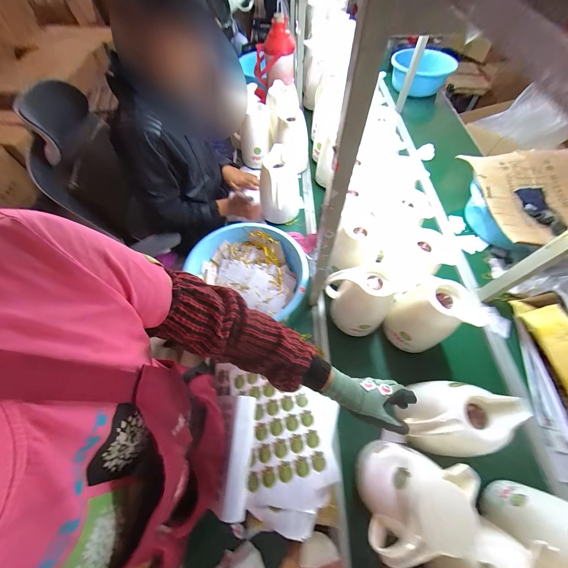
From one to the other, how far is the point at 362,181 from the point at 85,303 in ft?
2.73

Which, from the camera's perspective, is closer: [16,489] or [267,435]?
[16,489]

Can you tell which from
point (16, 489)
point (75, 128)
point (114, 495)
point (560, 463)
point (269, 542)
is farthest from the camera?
point (75, 128)

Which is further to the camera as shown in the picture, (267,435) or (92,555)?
(267,435)

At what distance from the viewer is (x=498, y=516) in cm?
50.1

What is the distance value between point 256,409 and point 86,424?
45.8 cm

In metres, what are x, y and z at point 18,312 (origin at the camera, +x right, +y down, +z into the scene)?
(-0.184, 0.020, 0.167)

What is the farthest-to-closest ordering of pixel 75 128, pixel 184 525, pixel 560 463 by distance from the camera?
pixel 75 128
pixel 560 463
pixel 184 525

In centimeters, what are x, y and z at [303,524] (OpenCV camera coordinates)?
(4.0, 47.8, 48.0)

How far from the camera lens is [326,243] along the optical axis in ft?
1.72

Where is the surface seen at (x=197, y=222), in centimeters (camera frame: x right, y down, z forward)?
(-35.2, -25.0, 97.5)

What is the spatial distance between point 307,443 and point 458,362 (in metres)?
0.45

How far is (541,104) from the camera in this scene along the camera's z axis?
1207 millimetres

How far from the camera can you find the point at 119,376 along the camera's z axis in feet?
0.74

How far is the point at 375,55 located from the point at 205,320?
1.172 ft

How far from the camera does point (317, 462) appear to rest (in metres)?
0.53

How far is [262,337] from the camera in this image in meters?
0.40

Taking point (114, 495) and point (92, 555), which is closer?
point (92, 555)

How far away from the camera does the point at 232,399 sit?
62.8cm

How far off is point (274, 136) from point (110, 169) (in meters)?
0.71

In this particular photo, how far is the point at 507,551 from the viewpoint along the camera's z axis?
39.3 centimetres

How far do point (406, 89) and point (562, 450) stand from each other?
57.53 inches

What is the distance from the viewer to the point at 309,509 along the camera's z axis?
490mm
